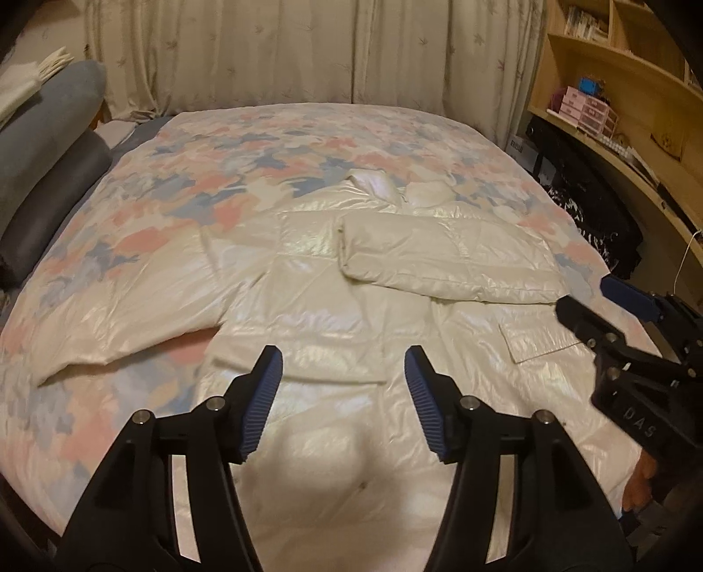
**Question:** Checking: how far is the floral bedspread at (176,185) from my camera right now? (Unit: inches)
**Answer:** The floral bedspread at (176,185) sits about 22.6 in away.

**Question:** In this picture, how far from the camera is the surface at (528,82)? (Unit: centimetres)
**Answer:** I'd say 100.9 cm.

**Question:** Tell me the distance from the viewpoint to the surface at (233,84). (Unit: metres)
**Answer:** Maybe 1.192 m.

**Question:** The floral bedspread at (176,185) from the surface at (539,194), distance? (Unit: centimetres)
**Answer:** 121.1 cm or so.

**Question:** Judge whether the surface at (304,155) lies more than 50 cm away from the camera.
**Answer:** Yes

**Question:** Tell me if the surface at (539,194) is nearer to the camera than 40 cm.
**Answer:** No

